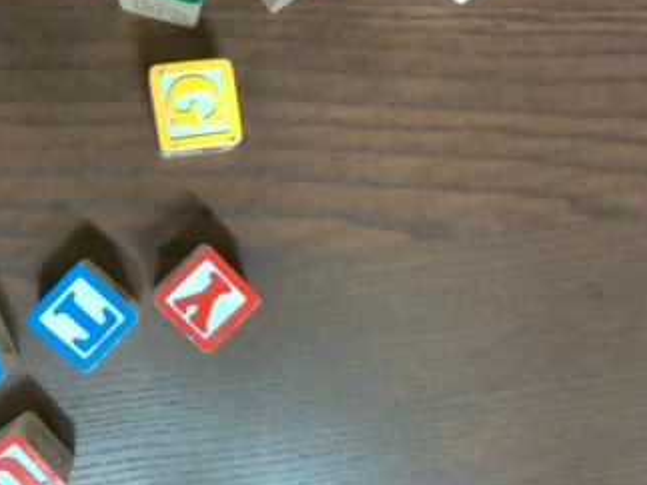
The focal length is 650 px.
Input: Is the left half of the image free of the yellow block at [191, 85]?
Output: No
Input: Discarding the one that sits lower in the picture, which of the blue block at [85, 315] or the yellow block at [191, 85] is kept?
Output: The yellow block
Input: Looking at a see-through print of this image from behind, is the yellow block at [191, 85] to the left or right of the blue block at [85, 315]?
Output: Left
